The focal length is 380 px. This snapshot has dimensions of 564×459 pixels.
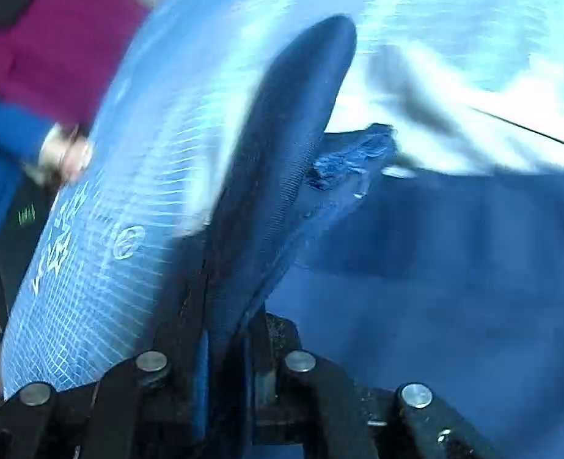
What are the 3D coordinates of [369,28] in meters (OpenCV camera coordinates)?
(0.064, -0.133, 0.225)

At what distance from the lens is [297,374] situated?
7.6cm

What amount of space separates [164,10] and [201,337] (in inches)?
27.31

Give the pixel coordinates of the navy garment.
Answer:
(506, 299)

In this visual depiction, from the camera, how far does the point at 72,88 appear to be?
0.809 m

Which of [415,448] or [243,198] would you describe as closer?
[415,448]

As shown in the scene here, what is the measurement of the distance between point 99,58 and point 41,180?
36.5 cm

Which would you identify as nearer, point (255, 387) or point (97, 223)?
point (255, 387)

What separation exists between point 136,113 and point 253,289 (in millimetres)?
449

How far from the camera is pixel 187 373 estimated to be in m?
0.076

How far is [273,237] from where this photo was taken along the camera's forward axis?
0.102 meters

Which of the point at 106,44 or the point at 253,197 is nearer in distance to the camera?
the point at 253,197

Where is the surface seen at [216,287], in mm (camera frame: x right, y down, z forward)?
(-17, 16, 101)

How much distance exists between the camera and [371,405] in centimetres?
7.3

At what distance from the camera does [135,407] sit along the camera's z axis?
63 millimetres

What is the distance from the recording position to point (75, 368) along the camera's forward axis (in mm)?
327

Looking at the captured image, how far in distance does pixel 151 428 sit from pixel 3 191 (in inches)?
36.69

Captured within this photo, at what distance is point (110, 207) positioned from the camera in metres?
0.407
